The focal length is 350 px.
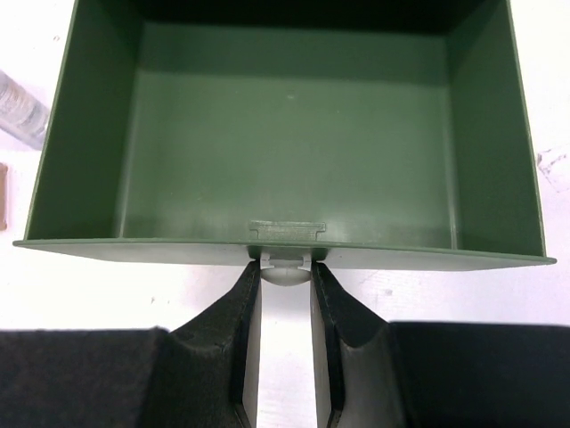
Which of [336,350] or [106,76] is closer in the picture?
[336,350]

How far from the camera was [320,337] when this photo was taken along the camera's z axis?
0.354 feet

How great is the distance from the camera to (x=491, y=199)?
0.512 ft

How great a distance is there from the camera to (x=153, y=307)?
0.31 meters

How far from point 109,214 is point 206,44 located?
4.32 inches

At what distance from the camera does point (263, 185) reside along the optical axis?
185 millimetres

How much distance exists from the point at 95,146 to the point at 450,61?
19.0cm

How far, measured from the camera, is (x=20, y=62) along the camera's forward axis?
38.1 cm

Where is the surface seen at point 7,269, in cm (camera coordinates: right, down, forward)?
(-26.2, 5.0, 32.3)

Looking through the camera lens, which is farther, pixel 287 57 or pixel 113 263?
pixel 113 263

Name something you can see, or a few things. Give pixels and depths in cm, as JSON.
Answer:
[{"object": "green drawer", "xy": [134, 245], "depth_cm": 11.7}]

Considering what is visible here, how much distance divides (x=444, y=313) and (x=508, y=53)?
231 mm

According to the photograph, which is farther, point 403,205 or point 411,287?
point 411,287

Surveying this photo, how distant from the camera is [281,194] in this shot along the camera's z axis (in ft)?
0.60

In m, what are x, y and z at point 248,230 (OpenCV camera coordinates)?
(-0.021, 0.007, 0.180)

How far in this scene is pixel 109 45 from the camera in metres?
0.17

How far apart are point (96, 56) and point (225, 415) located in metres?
0.16

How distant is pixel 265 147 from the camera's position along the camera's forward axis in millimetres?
188
